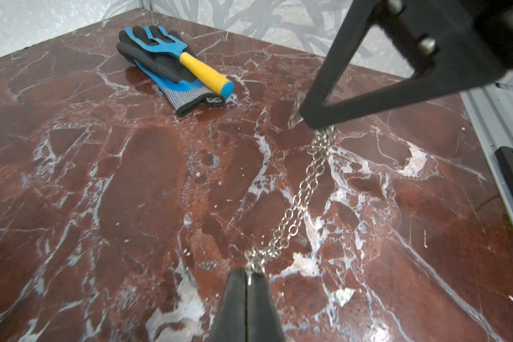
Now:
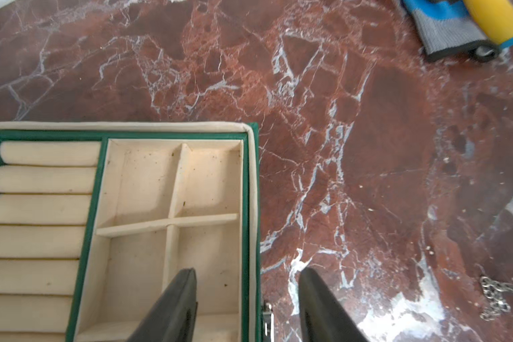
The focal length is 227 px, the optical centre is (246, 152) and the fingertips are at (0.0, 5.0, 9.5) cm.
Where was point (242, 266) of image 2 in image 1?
out of view
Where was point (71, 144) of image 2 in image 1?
out of view
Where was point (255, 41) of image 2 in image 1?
[18, 142]
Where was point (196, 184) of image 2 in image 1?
out of view
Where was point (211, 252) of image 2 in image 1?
out of view
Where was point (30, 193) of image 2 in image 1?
out of view
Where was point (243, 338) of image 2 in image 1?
out of view
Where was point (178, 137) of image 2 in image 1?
out of view
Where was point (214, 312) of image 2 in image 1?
out of view
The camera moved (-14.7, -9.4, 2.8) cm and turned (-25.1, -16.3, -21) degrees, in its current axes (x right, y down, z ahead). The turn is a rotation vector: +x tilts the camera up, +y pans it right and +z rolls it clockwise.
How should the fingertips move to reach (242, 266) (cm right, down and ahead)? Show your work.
Same point in image 1: out of view, so can't triangulate
Depth: about 11.9 cm
Right of the camera: about -0.2 cm
Down from the camera: about 5.6 cm
From the fingertips = (right, down, depth) - fingertips = (-0.2, 5.6, 11.9) - (0.0, 5.0, 9.5) = (-0.2, 0.6, 2.4) cm
Would the fingertips close on that exact spot? no
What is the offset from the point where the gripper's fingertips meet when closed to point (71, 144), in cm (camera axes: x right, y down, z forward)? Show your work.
Same point in image 1: out of view, so can't triangulate
Depth: about 13.6 cm
Right of the camera = (x - centre x) * depth / focal length = (71 - 246) * 13.6 / 227 = -10.5 cm
Down from the camera = (y - centre y) * depth / focal length = (144 - 152) * 13.6 / 227 = -0.5 cm
From the fingertips = (right, down, depth) - fingertips = (-10.5, -0.5, 13.6) - (0.0, 5.0, 9.5) = (-10.5, -5.5, 4.1) cm
Would the fingertips close on that exact spot? no
